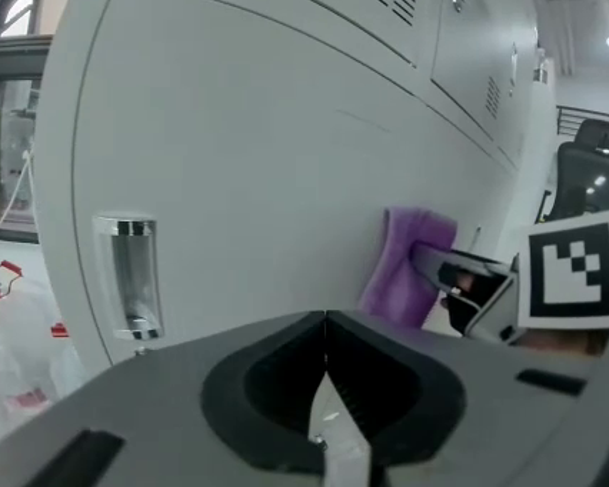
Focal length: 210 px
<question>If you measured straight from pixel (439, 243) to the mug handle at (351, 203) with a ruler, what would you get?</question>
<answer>not in the image</answer>
